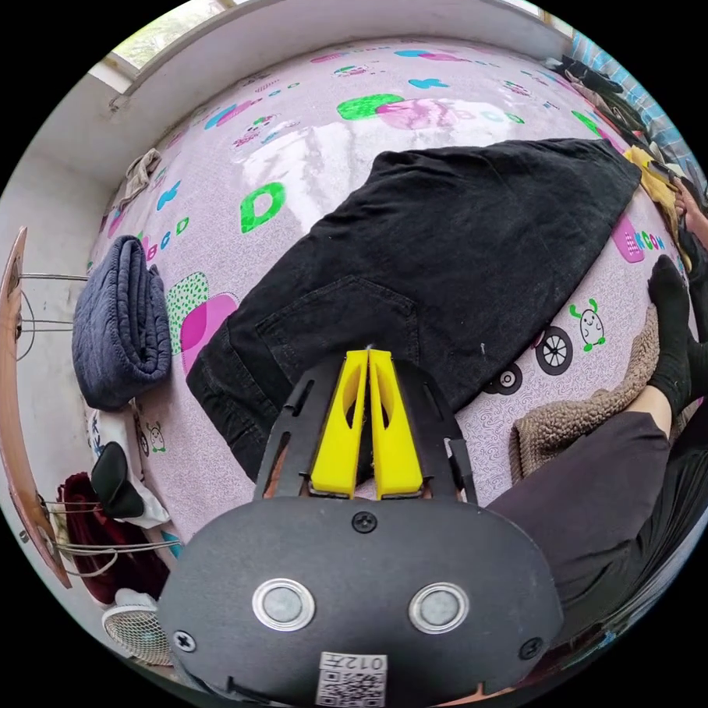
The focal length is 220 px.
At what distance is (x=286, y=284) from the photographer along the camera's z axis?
0.702 feet

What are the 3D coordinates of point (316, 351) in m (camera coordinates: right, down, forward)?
(-0.036, -0.003, 0.206)

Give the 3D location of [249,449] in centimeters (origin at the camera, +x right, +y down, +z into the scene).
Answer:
(-12.1, 11.0, 22.2)

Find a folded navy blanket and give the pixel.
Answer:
[120, 319]

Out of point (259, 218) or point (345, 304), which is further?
point (259, 218)

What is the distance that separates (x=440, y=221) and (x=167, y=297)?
436mm

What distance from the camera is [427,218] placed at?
198mm

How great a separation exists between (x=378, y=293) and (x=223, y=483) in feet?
1.054

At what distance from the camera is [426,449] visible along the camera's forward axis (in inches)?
2.74

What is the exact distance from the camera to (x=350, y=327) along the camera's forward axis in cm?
20.2

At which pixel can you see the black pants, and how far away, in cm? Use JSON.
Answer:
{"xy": [448, 248], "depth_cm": 19.4}

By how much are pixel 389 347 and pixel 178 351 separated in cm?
31.9

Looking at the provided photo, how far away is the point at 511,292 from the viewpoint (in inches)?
7.06

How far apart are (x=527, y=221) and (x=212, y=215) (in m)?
0.471

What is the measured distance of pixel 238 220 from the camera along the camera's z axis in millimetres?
273

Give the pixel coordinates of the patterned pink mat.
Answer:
(307, 156)

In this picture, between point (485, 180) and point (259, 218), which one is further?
point (259, 218)

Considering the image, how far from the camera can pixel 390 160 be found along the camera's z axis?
0.201 m

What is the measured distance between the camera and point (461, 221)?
192 mm
